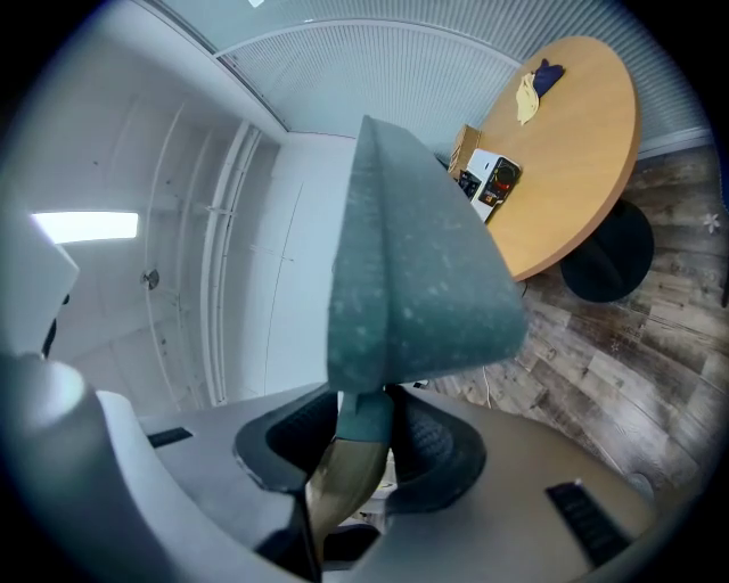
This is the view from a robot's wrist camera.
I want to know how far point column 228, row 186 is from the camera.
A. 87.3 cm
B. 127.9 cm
B. 127.9 cm
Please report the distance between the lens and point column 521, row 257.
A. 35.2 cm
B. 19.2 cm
A. 35.2 cm
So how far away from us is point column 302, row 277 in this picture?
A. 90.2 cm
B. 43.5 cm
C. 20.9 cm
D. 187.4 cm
D. 187.4 cm
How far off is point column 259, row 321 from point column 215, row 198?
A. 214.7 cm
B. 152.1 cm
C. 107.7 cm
B. 152.1 cm
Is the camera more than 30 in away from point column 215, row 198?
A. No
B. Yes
B. Yes
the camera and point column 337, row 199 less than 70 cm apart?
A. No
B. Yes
A. No
